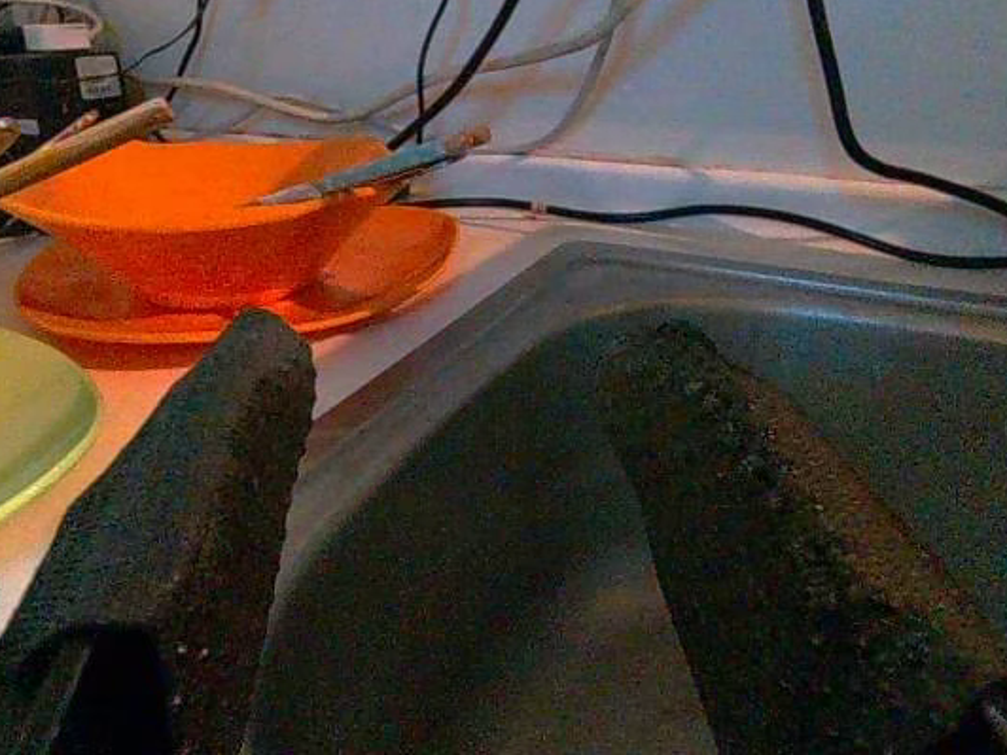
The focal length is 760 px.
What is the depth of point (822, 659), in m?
0.061
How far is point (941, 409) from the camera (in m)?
0.314
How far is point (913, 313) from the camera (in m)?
0.326
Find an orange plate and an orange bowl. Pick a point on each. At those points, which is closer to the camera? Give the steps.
Orange plate: pixel (396, 252), depth ≈ 38.0 cm
Orange bowl: pixel (211, 263), depth ≈ 29.5 cm
Compare the depths: 29.5 < 38.0
Closer: orange bowl
